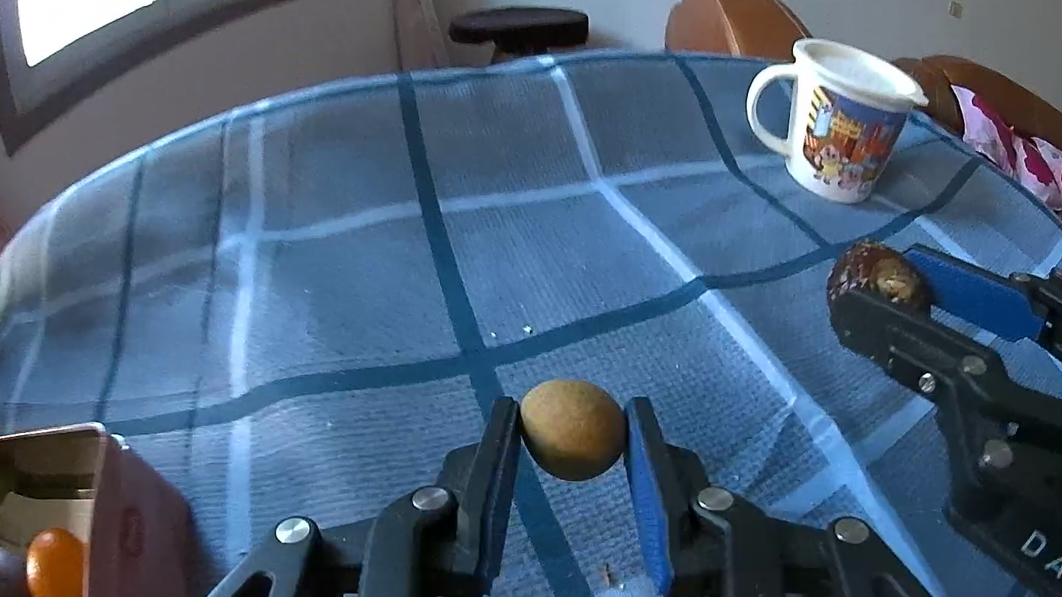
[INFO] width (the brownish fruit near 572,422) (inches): 1
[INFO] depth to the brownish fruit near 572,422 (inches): 4
